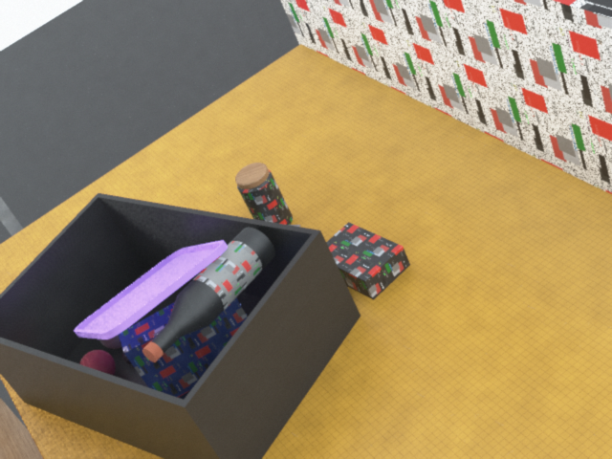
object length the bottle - 1.0 feet
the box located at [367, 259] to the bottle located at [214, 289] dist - 1.1 feet
